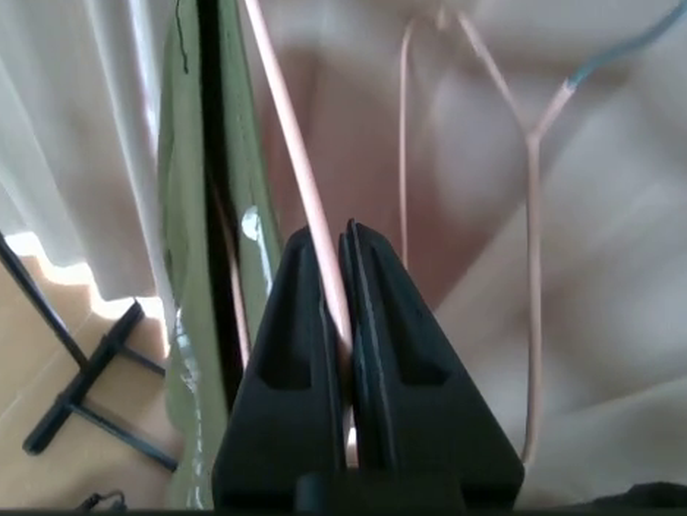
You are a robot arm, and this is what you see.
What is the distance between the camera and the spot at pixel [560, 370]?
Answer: roughly 26.3 inches
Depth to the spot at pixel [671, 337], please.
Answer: roughly 21.5 inches
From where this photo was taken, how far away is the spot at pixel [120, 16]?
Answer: roughly 16.3 inches
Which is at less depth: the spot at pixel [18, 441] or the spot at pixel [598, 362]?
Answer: the spot at pixel [598, 362]
